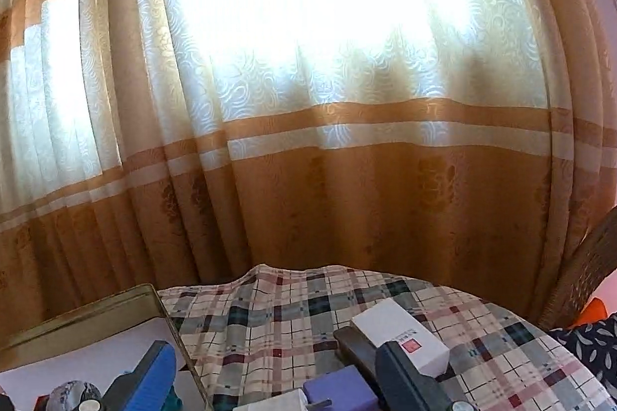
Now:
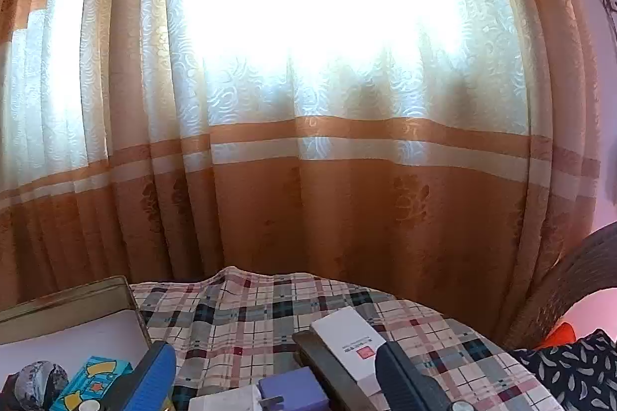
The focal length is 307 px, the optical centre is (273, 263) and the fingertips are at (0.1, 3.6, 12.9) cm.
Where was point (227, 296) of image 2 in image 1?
[260, 295]
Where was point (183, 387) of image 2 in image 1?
[224, 395]
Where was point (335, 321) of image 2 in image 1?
[376, 314]
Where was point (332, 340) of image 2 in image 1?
[375, 334]
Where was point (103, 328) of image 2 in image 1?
[133, 339]
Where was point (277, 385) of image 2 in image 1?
[323, 387]
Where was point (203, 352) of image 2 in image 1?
[240, 356]
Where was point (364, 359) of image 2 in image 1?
[410, 353]
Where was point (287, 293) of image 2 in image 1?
[321, 288]
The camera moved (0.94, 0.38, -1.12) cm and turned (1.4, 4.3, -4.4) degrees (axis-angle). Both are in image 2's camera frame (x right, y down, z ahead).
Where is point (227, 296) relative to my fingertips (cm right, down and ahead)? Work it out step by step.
In image 1: (260, 295)
Lens distortion: small
Without the rotation = (260, 295) rotated by (-1.4, -4.3, 4.4) degrees = (234, 301)
Disparity in x = 234 - 227 = 7 px, too small to triangulate
Estimated depth ≈ 32.9 cm
Right of the camera = (x - centre x) · depth / focal length = (227 - 273) · 32.9 / 307 = -4.9 cm
Down from the camera = (y - centre y) · depth / focal length = (296 - 263) · 32.9 / 307 = 3.5 cm
From the fingertips = (right, down, depth) - fingertips = (-4.9, 3.5, 32.9) - (0.1, 3.6, 12.9) = (-5.0, -0.1, 20.0) cm
Would the fingertips close on that exact spot? no
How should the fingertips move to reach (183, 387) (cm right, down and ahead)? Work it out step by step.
In image 1: (224, 395)
Lens distortion: too large to triangulate
Estimated depth ≈ 22.2 cm
Right of the camera ≈ -7.2 cm
Down from the camera ≈ 9.9 cm
From the fingertips = (right, down, depth) - fingertips = (-7.2, 9.9, 22.2) - (0.1, 3.6, 12.9) = (-7.3, 6.3, 9.3) cm
Would the fingertips close on that exact spot? no
